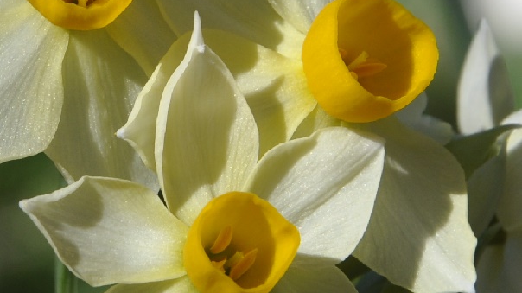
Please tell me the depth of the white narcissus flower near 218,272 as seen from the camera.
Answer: approx. 118 mm
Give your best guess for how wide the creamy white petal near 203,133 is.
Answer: approx. 8 mm
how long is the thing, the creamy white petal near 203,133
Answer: approx. 17 mm
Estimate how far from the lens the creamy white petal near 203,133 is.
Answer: approx. 121 mm
